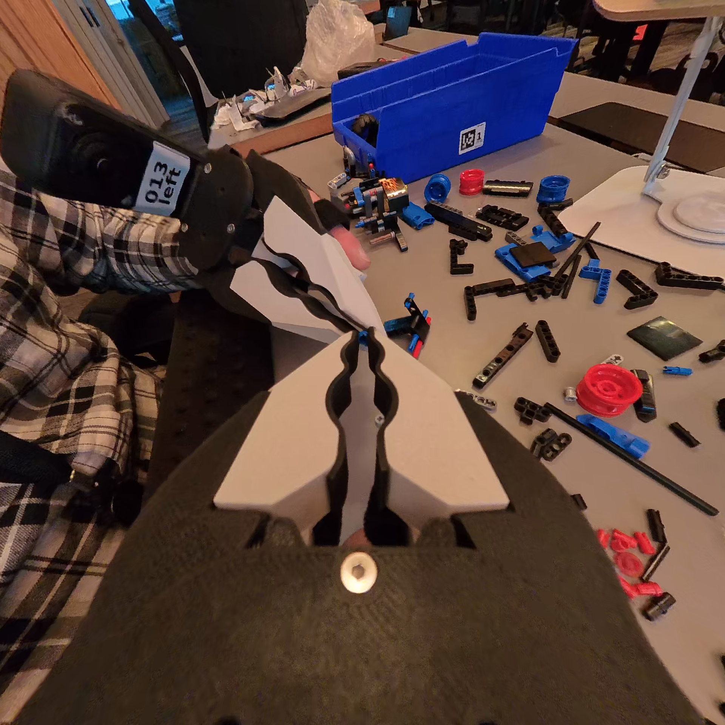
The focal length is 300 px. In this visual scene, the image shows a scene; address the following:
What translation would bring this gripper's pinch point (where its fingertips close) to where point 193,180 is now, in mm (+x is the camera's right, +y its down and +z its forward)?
(-107, -100, 40)

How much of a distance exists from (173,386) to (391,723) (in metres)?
0.29

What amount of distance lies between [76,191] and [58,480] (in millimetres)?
163

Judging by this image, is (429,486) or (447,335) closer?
(429,486)

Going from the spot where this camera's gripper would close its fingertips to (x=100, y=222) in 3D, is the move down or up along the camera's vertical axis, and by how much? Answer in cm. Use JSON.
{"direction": "up", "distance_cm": 13.1}

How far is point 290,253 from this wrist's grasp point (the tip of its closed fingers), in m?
0.07

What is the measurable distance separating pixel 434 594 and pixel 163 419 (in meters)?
0.26

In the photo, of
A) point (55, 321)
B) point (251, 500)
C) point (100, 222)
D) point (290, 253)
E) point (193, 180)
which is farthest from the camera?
point (100, 222)

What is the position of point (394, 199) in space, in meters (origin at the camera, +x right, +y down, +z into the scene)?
(0.036, -0.185, 0.345)

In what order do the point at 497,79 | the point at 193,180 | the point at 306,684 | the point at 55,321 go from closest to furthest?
the point at 306,684 → the point at 193,180 → the point at 55,321 → the point at 497,79

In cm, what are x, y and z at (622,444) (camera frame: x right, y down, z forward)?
(16.3, 5.1, 19.0)

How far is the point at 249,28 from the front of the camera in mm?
841

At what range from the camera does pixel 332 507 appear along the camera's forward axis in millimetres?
75

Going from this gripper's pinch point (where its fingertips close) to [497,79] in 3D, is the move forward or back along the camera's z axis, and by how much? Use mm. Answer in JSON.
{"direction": "forward", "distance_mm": 237}

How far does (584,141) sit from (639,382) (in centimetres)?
43.4

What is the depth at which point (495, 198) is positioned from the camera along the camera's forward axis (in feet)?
1.29

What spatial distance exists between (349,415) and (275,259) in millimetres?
127

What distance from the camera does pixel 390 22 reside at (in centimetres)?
118.1

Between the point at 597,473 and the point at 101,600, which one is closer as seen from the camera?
the point at 101,600

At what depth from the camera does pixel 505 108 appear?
1.387 ft

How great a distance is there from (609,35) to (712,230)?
8.677 ft

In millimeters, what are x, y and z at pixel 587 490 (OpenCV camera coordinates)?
(135, 77, 182)

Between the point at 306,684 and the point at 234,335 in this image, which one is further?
the point at 234,335

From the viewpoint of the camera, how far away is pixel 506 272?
30.7 centimetres

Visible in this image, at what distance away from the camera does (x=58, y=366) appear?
9.24 inches

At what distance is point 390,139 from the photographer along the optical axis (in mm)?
397

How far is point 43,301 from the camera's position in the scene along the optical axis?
0.24 metres
